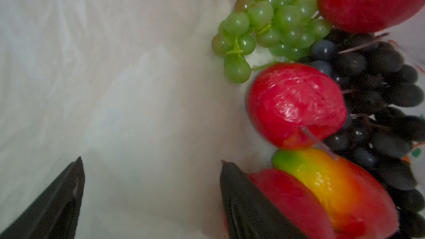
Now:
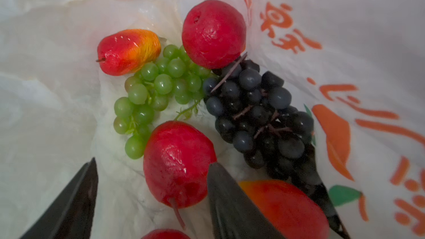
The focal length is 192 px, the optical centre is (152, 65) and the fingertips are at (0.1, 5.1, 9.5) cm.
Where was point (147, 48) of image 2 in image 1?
out of view
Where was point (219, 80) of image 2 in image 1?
[344, 48]
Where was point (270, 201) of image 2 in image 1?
[345, 181]
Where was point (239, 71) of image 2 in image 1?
[375, 47]
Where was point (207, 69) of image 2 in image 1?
[330, 30]
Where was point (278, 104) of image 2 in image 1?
[399, 100]
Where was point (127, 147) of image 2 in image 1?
[225, 65]
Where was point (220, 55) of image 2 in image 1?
[369, 19]
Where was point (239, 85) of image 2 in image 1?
[368, 61]
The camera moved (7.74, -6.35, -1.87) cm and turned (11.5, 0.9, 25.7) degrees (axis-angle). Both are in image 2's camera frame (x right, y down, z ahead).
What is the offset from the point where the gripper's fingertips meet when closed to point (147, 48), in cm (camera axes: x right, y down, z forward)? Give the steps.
Same point in image 1: out of view, so can't triangulate
Depth ~ 20.4 cm
Right of the camera = (x - centre x) * depth / focal length = (147 - 152) * 20.4 / 192 = -0.5 cm
Down from the camera = (y - centre y) * depth / focal length = (48 - 65) * 20.4 / 192 = -1.8 cm
From the fingertips = (right, down, depth) - fingertips = (-0.5, -1.8, 20.4) - (0.1, 5.1, 9.5) = (-0.6, -6.9, 10.9) cm
Would the fingertips close on that exact spot? no
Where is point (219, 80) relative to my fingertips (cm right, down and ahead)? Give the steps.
Same point in image 1: (344, 48)
Lens distortion: small
With the camera's turn undone = (344, 48) rotated by (-11.5, -0.9, -25.7) degrees = (314, 8)
Disparity in x = 314 - 219 = 95 px
Pixels from centre = 314 - 152 = 162 px
Depth = (focal length * move right - pixels from centre * move ahead) / disparity = (192 * 7.74 - 162 * (-1.87)) / 95 = (1486.08 - (-302.94)) / 95 = 1789.02 / 95 = 18.8 cm
Right of the camera = (x - centre x) * depth / focal length = (219 - 152) * 18.8 / 192 = 6.6 cm
Down from the camera = (y - centre y) * depth / focal length = (80 - 65) * 18.8 / 192 = 1.5 cm
From the fingertips = (right, down, depth) - fingertips = (6.6, 1.5, 18.8) - (0.1, 5.1, 9.5) = (6.5, -3.6, 9.3) cm
Would the fingertips close on that exact spot? no
